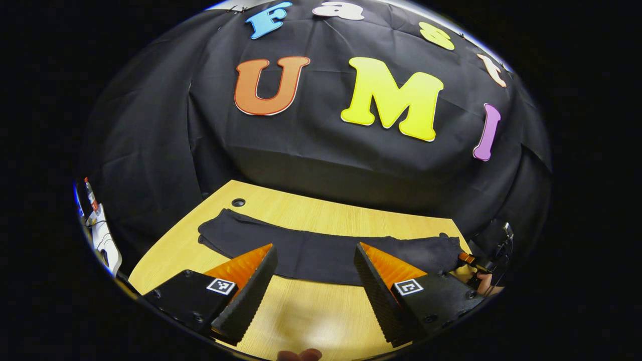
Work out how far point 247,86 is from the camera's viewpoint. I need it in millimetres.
approximately 472 mm
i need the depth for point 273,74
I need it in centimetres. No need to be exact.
approximately 44 cm
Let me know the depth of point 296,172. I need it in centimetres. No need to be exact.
approximately 62 cm
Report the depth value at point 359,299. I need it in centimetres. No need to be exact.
approximately 28 cm
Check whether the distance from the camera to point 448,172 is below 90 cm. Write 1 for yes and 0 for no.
1
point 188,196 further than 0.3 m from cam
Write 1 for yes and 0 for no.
1
